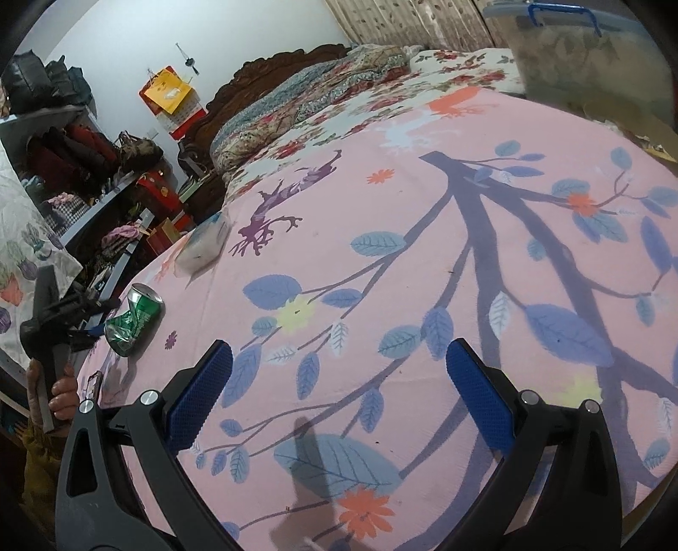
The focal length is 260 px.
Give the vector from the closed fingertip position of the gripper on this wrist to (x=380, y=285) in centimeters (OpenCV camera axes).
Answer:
(2.6, -2.8, 3.9)

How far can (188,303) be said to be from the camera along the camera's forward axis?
0.922 ft

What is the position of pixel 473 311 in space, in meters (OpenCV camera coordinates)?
(0.072, 0.021, 0.126)

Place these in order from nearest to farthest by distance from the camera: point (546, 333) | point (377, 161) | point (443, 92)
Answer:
point (546, 333), point (377, 161), point (443, 92)

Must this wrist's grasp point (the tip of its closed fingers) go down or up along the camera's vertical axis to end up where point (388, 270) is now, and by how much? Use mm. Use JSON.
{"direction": "up", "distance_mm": 37}

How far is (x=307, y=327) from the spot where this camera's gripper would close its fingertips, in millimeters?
49

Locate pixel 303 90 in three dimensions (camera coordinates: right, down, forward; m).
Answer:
(-0.257, -1.330, 1.566)

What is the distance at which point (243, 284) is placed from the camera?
246 millimetres

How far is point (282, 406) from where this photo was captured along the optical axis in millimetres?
140

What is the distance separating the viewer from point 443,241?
0.549 feet

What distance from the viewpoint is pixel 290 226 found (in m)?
0.282

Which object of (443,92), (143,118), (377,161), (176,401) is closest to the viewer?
(176,401)

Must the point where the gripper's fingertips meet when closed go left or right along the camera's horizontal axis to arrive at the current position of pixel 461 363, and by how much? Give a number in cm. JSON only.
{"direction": "right", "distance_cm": 4.8}

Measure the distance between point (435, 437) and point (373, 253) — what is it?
0.132m

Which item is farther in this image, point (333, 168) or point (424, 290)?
point (333, 168)

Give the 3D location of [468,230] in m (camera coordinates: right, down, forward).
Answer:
(0.089, -0.028, 0.162)

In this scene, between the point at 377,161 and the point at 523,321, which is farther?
the point at 377,161

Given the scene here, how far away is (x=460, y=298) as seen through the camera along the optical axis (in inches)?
5.32

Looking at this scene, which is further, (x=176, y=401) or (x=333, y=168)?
(x=333, y=168)

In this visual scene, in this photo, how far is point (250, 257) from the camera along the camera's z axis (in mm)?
277

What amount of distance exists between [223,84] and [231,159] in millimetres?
1191

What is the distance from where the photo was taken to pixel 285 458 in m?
0.116

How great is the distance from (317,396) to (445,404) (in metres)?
0.071

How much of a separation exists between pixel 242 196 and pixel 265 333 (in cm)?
41.1

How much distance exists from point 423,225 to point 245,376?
0.559 feet

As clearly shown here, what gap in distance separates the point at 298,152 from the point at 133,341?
757 millimetres

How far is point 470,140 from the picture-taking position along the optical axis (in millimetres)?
243
